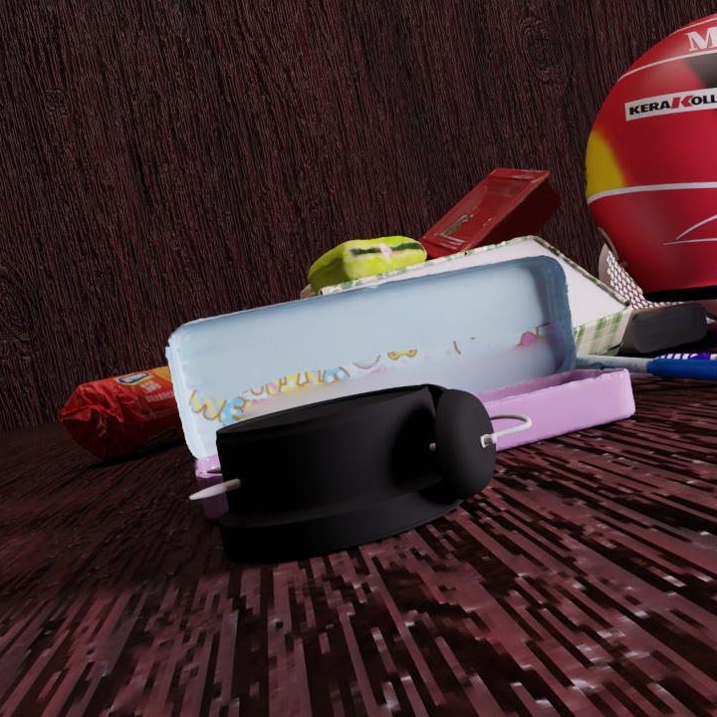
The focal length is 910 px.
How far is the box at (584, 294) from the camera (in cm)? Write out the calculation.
Edges: (330, 286), (617, 353)
True span ≈ 20.1 cm
Apparent span = √((617 − 330)² + (353 − 286)²) = 295 px
Depth = focal length × true span ÷ apparent span = 910 × 20.1 ÷ 295 = 62.0 cm
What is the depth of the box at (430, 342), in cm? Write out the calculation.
Edges: (188, 448), (624, 371)
True span ≈ 21.8 cm
Apparent span = √((624 − 188)² + (448 − 371)²) = 443 px
Depth = focal length × true span ÷ apparent span = 910 × 21.8 ÷ 443 = 44.8 cm
